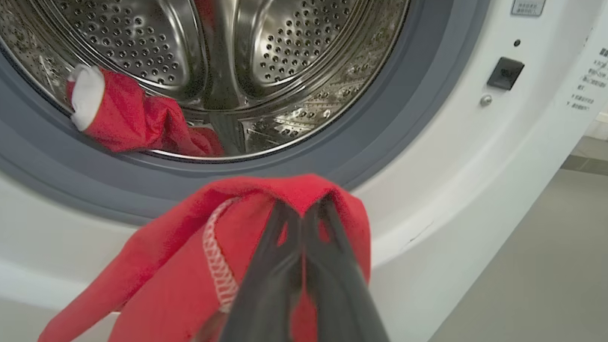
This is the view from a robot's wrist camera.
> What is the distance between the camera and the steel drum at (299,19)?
20.6 in
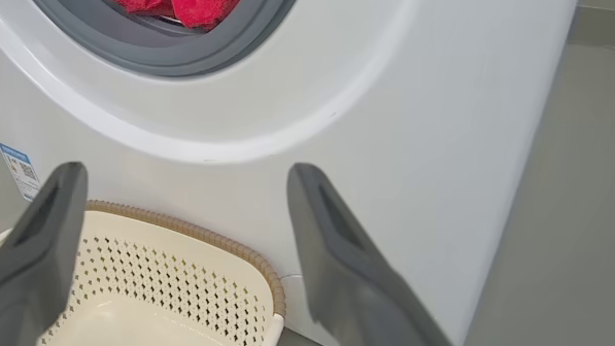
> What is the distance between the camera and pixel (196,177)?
17.3 in
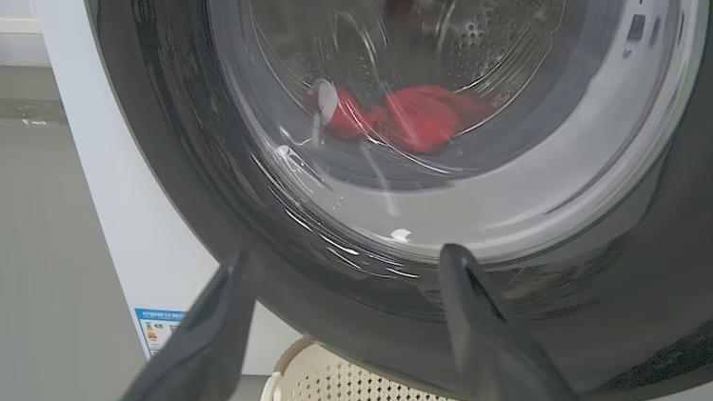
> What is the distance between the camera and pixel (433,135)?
17.5 in
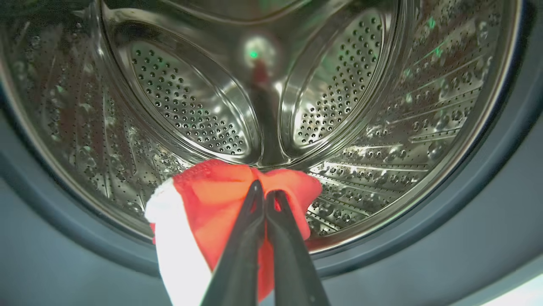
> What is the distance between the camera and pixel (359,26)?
12.7 in
